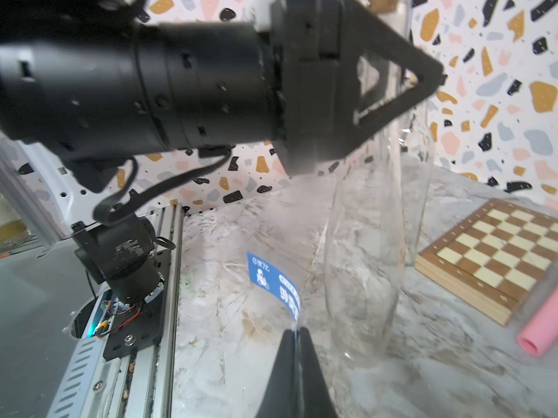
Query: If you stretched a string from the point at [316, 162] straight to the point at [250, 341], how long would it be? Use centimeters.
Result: Approximately 28.1 centimeters.
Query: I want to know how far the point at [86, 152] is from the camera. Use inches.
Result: Approximately 4.6 inches.
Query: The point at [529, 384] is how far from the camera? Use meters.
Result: Approximately 0.221 meters.
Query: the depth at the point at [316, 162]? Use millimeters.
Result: Approximately 113 millimeters.
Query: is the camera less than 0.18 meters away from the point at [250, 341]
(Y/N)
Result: N.
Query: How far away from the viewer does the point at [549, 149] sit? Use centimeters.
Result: Approximately 42.4 centimeters.
